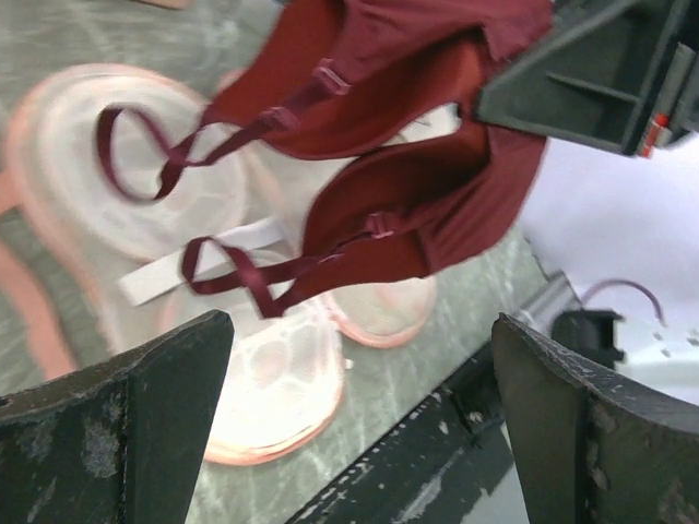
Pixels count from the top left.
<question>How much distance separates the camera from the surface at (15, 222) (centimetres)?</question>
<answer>31.3 centimetres</answer>
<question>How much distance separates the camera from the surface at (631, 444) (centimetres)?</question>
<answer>6.4 centimetres</answer>
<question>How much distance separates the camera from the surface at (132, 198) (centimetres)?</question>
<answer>36.5 centimetres</answer>
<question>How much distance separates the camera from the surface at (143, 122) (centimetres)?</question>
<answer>37.7 centimetres</answer>
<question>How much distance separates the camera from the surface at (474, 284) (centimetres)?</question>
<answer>60.1 centimetres</answer>
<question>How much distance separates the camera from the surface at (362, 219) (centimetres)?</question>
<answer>22.1 centimetres</answer>
